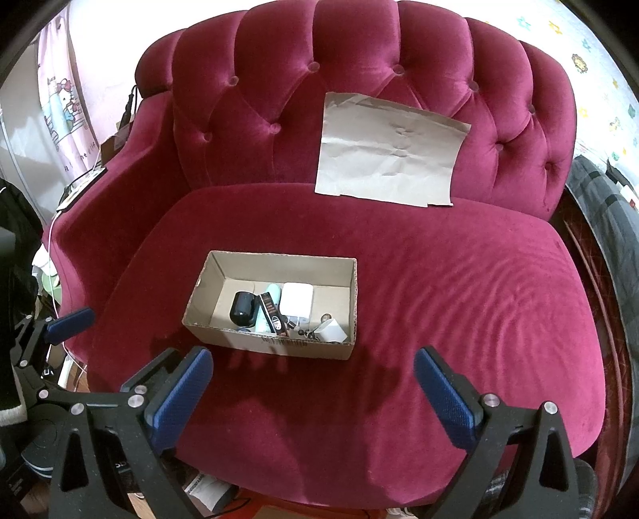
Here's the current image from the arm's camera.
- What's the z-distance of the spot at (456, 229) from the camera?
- 43 cm
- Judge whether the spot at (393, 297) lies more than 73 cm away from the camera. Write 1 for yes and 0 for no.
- 0
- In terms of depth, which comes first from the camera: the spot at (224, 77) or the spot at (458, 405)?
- the spot at (458, 405)
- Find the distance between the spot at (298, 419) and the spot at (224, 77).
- 68 cm
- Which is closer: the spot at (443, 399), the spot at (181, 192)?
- the spot at (443, 399)
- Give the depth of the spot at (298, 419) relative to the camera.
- 26 cm
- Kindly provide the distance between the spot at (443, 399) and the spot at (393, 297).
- 28 cm
